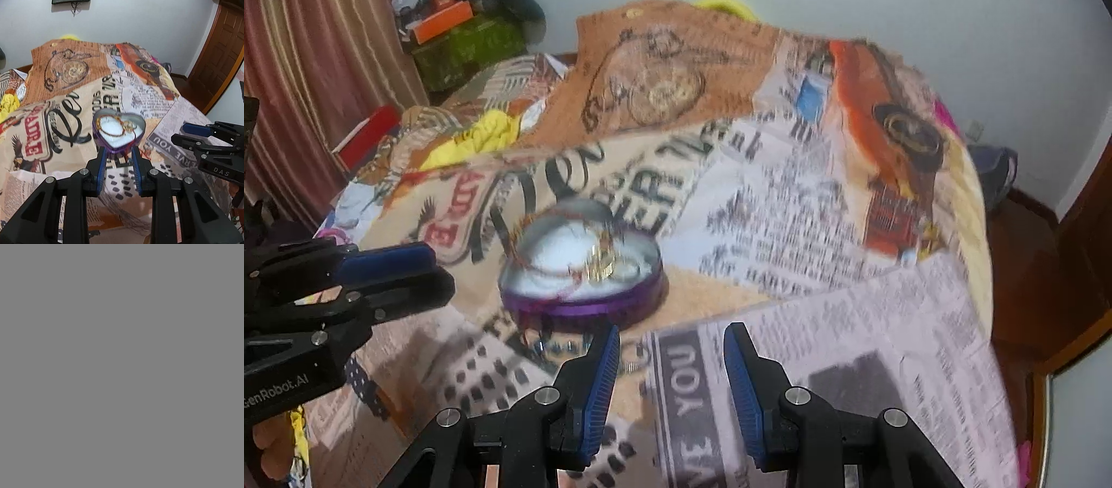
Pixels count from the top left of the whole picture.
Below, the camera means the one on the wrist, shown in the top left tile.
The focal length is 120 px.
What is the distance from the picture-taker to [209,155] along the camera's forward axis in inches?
3.89

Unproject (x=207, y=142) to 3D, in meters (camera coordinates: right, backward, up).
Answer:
(0.232, -0.247, -0.055)

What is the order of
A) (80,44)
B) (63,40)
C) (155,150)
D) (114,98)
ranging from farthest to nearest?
(80,44) → (63,40) → (114,98) → (155,150)

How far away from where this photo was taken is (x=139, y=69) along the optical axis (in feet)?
1.968

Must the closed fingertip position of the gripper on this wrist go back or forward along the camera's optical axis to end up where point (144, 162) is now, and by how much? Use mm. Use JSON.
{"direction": "back", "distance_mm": 36}

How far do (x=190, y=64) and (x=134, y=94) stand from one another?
2160 millimetres

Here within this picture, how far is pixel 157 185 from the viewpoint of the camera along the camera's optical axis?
65 millimetres

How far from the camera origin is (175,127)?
267 millimetres

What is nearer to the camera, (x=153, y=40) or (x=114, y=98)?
(x=114, y=98)

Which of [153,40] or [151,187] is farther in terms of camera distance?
[153,40]

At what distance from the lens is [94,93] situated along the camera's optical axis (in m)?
0.299

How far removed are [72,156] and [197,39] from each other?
2310mm

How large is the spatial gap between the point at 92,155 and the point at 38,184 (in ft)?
0.366

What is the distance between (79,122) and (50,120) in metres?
0.065

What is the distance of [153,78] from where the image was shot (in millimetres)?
599

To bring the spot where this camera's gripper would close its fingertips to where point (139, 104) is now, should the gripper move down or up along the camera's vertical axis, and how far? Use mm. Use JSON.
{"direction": "up", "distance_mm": 78}

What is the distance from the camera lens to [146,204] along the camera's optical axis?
13.0 centimetres

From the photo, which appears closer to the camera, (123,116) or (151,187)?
(151,187)

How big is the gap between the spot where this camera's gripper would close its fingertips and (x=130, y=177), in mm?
66

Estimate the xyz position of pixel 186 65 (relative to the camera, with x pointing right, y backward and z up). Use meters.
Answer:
(1.226, -1.751, 1.059)

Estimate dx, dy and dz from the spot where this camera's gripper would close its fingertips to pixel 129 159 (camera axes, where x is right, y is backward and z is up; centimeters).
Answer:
(1.5, -5.9, -3.0)

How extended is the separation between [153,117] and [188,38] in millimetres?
1922

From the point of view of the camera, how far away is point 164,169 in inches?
7.30

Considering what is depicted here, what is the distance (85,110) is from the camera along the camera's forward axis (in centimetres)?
26.4

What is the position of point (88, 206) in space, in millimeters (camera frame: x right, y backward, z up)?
(-45, -121, -115)

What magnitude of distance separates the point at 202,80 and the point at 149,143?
204.5 cm

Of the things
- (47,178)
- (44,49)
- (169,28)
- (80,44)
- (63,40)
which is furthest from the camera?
(169,28)
